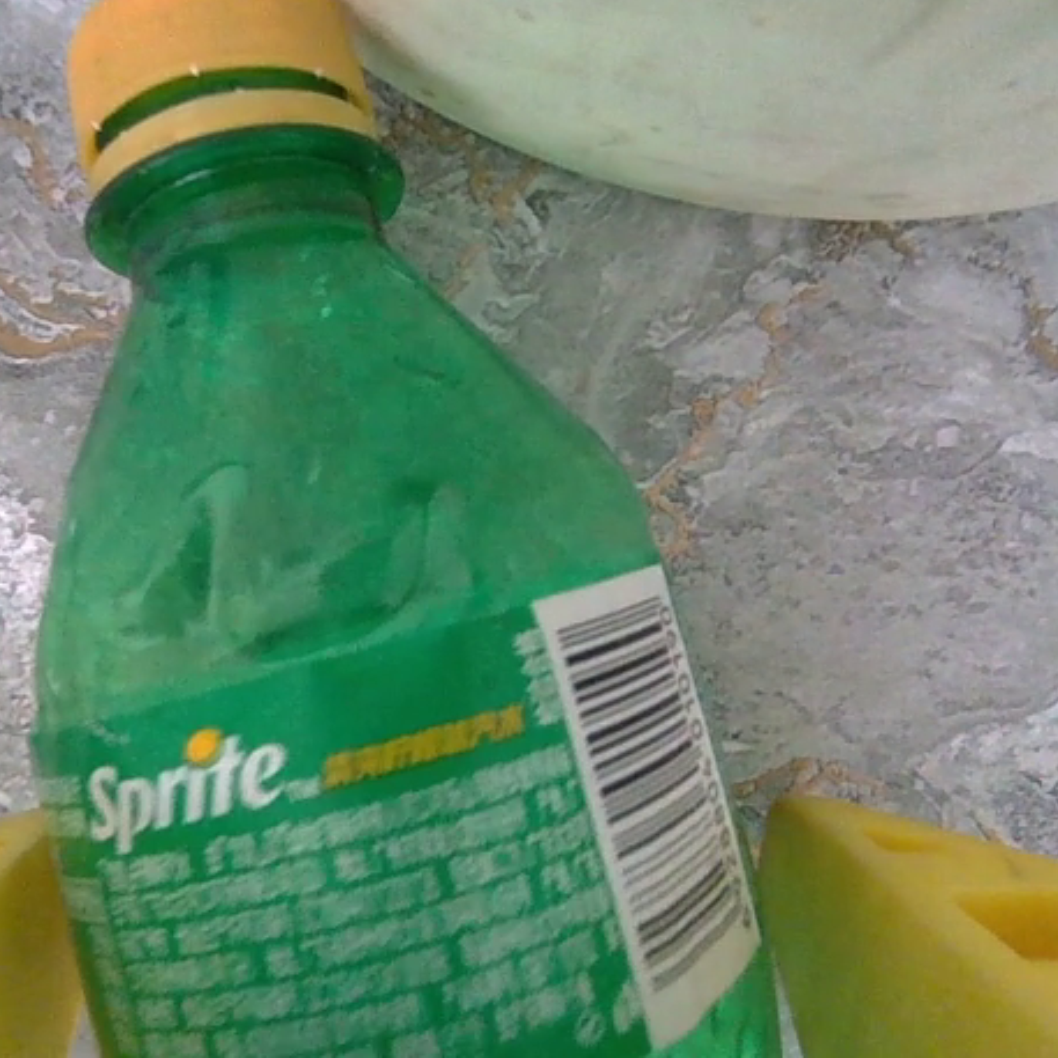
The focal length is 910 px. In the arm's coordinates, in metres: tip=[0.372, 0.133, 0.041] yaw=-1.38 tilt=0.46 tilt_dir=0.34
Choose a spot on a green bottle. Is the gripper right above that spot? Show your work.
Green bottle: pixel (380, 785)
Spot straight below the gripper: (432, 845)
Error right in the image ≈ -0.001 m
Error up in the image ≈ 0.016 m
Image right, in the arm's axes = (cos(yaw), sin(yaw)) = (cos(-1.38), sin(-1.38)) = (0.190, -0.982)
Image up, in the arm's axes = (-sin(yaw), cos(yaw)) = (0.982, 0.190)
Move = error right × image right + error up × image up = -0.001 × (0.190, -0.982) + 0.016 × (0.982, 0.190) = (0.016, 0.004) m
Goal = tip + move = (0.372, 0.133) + (0.016, 0.004) = (0.388, 0.137) m
Distance to move = √(0.016² + 0.004²) = 0.016 m
Lined up (within 0.02 m)? 0.016 < 0.02, so yes
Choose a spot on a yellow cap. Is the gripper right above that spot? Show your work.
Yellow cap: pixel (179, 21)
Spot straight below the gripper: (432, 845)
Error right in the image ≈ -0.020 m
Error up in the image ≈ 0.078 m
Image right, in the arm's axes = (cos(yaw), sin(yaw)) = (cos(-1.38), sin(-1.38)) = (0.190, -0.982)
Image up, in the arm's axes = (-sin(yaw), cos(yaw)) = (0.982, 0.190)
Move = error right × image right + error up × image up = -0.020 × (0.190, -0.982) + 0.078 × (0.982, 0.190) = (0.073, 0.034) m
Goal = tip + move = (0.372, 0.133) + (0.073, 0.034) = (0.445, 0.167) m
Distance to move = √(0.073² + 0.034²) = 0.081 m
Lined up (within 0.02 m)? 0.081 ≥ 0.02, so no
